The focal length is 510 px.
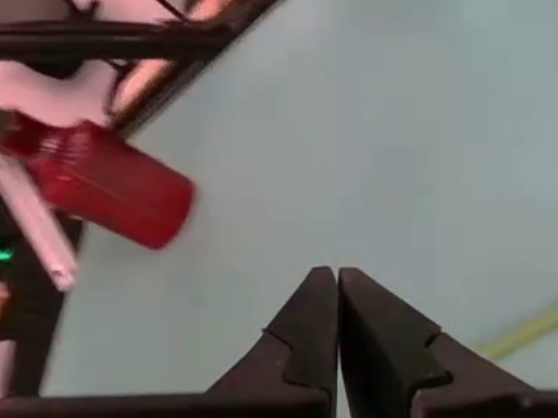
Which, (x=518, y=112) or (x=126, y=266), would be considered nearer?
(x=518, y=112)

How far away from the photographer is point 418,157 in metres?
0.227

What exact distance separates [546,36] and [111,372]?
12.57 inches

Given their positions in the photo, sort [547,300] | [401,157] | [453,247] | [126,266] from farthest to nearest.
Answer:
[126,266] → [401,157] → [453,247] → [547,300]

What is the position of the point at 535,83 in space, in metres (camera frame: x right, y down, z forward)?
(0.104, -0.051, 0.199)

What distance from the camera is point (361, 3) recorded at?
12.54 inches

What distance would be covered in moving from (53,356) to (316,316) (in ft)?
1.331

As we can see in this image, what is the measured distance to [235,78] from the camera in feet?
1.320

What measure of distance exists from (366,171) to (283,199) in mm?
58

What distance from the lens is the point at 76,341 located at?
402 mm

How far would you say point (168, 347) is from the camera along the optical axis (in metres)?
0.307

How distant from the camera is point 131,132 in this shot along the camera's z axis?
529 mm

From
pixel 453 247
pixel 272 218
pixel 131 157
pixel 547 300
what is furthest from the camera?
pixel 131 157

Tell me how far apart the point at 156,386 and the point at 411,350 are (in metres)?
0.261

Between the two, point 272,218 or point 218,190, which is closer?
point 272,218

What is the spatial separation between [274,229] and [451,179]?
108mm

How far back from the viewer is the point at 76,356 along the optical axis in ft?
1.278

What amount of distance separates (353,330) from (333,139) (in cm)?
20.4

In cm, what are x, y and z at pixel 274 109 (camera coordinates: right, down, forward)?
(-0.3, -6.7, 33.9)

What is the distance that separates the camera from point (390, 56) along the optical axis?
0.898 ft

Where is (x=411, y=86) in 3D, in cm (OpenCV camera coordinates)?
(6.7, -6.2, 25.2)

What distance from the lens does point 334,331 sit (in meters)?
0.074

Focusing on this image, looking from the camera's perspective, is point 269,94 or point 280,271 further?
point 269,94
